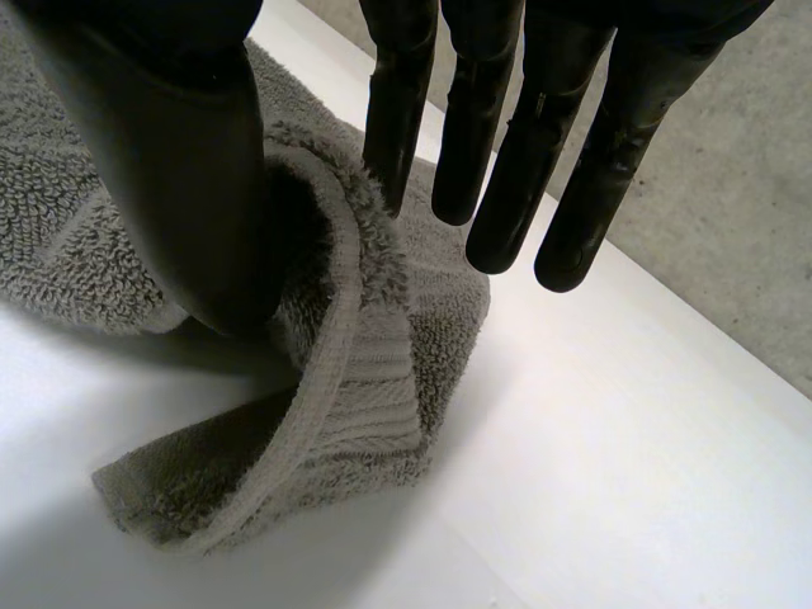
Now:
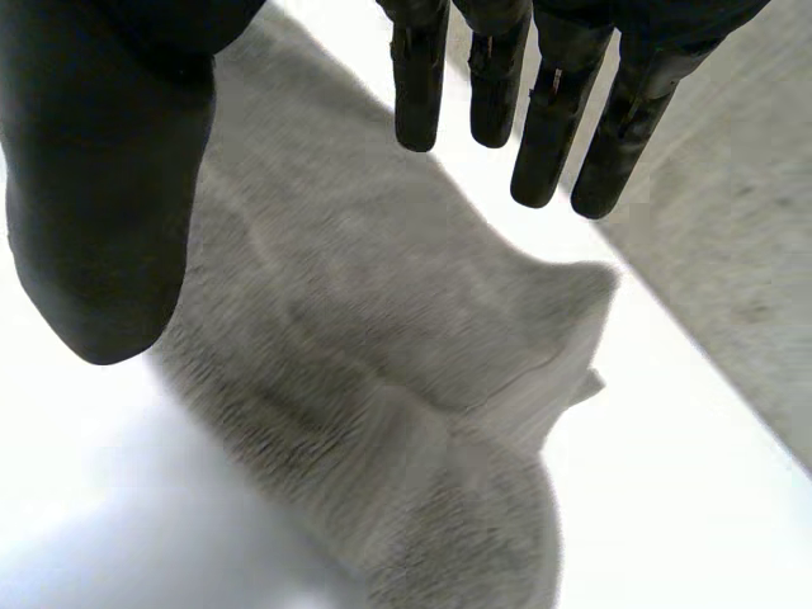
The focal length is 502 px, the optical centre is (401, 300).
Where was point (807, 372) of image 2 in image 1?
[690, 229]
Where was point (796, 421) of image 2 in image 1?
[689, 276]
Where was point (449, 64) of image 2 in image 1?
[299, 4]
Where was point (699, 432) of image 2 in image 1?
[618, 295]
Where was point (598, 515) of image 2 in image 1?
[558, 368]
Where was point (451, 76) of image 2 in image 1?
[303, 14]
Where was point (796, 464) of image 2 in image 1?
[697, 314]
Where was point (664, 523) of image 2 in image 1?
[614, 368]
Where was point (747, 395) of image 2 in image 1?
[646, 264]
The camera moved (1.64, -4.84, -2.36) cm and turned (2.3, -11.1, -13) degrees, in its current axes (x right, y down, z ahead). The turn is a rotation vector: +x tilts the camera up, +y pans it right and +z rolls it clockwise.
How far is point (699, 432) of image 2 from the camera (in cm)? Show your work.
Same point in image 1: (618, 295)
Lens distortion: small
Corrected for the turn = (618, 295) rotated by (-2.3, 11.1, 13) degrees = (738, 382)
Parallax in y = 382 - 432 = -50 px
Pixels from centre = 382 - 300 = 82 px
Depth = (focal length × move down - pixels from centre × move ahead) / parallax = (502 × (-4.84) - 82 × (-2.36)) / (-50) = (-2429.68 - (-193.52)) / (-50) = -2236.16 / (-50) = 44.7 cm
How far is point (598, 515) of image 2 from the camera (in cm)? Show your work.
Same point in image 1: (558, 368)
Lens distortion: small
Corrected for the turn = (558, 368) rotated by (-2.3, 11.1, 13) degrees = (650, 443)
Parallax in y = 443 - 515 = -72 px
Pixels from centre = 443 - 300 = 143 px
Depth = (focal length × move down - pixels from centre × move ahead) / parallax = (502 × (-4.84) - 143 × (-2.36)) / (-72) = (-2429.68 - (-337.48)) / (-72) = -2092.2 / (-72) = 29.1 cm
